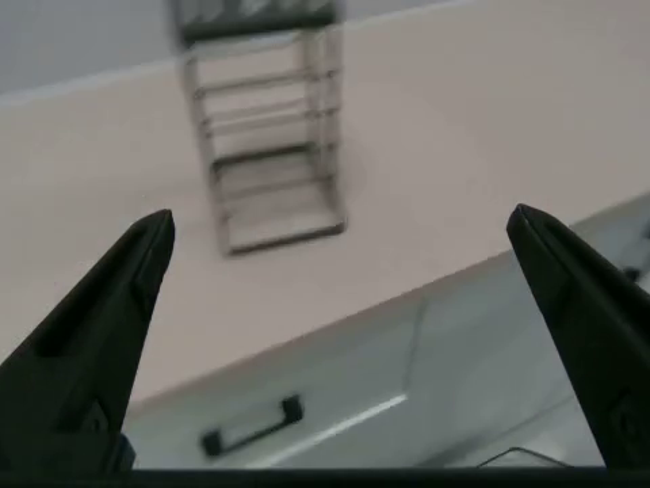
<question>What's the camera depth reading for point x=22, y=259? In inches, please.</question>
<answer>14.3</answer>
<question>What's the camera depth reading for the rack at x=264, y=129? In inches, please.</question>
<answer>19.8</answer>
<question>What's the camera depth reading for point x=581, y=19? In inches, please.</question>
<answer>29.8</answer>
<question>What's the camera depth reading for point x=362, y=27? In inches, please.</question>
<answer>29.0</answer>
<question>What's the camera depth reading for point x=215, y=300? In inches, please.</question>
<answer>13.0</answer>
<question>What's the camera depth reading for point x=466, y=189? In inches, please.</question>
<answer>16.5</answer>
